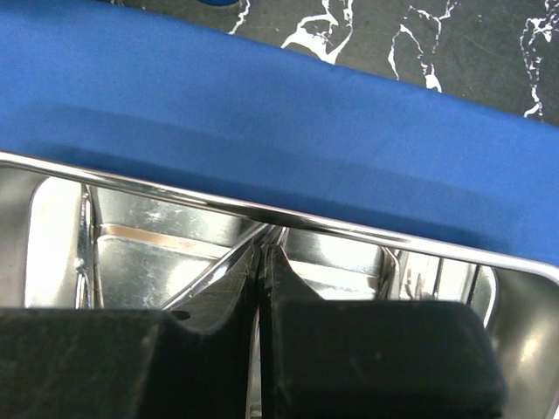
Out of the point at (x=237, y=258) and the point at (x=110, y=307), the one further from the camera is the point at (x=110, y=307).
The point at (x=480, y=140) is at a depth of 14.9 cm.
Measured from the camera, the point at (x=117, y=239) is 15.8 cm away.
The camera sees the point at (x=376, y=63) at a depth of 14.9 cm.
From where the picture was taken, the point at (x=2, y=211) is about 14.0 cm away.
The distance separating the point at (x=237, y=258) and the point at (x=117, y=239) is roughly 7.1 cm.
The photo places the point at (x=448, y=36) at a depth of 14.7 cm.
